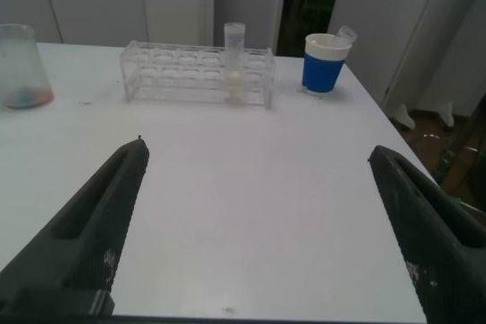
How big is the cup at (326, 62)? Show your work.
Actual size ≈ 10.2 cm
Opposite edges: (324, 93), (329, 34)
Size in pixels = sqrt((329 - 324)^2 + (93 - 34)^2) = 59 px
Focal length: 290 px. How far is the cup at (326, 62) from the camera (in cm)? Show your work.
Distance = focal length * actual size / size in pixels = 290 * 10.2 / 59 = 50.1 cm
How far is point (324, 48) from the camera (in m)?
0.476
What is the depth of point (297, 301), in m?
0.246
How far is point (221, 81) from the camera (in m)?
0.471
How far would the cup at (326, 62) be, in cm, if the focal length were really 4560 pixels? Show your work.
Distance = focal length * actual size / size in pixels = 4560 * 10.2 / 59 = 788.3 cm
